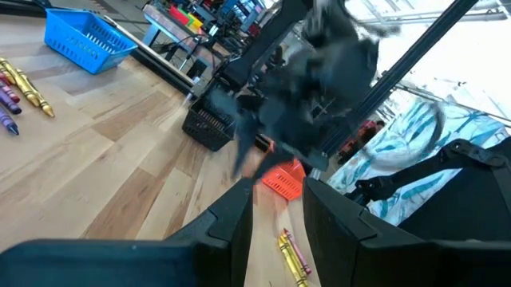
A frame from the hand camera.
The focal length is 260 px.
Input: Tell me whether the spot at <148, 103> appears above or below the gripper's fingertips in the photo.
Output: above
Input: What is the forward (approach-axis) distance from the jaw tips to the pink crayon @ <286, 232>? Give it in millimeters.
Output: 304
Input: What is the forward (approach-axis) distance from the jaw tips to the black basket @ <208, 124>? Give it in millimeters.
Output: 412
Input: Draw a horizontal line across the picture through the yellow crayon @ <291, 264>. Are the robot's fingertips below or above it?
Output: above
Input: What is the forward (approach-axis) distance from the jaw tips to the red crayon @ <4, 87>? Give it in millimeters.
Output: 213
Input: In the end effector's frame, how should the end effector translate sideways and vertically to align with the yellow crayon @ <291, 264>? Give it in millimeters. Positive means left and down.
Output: (-46, 279)
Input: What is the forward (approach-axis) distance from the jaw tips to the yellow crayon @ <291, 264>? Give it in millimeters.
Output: 241
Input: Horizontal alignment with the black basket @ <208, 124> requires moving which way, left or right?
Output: left
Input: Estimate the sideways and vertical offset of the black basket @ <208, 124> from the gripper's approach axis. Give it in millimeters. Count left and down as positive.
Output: (111, 85)
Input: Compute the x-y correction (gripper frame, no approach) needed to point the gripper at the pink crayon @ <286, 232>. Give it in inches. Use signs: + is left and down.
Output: (-1.7, 10.4)
